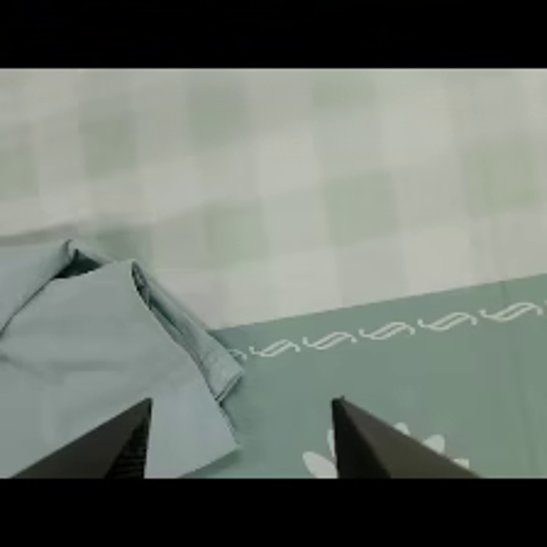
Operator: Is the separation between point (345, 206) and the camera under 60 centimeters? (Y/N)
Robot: Y
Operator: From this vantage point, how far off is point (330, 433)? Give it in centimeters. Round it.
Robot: 36
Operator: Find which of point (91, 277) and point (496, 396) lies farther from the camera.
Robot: point (91, 277)
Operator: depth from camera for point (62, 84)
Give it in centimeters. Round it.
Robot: 40
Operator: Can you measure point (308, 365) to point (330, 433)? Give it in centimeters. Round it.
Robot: 5
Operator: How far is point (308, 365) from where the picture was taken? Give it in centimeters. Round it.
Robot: 36
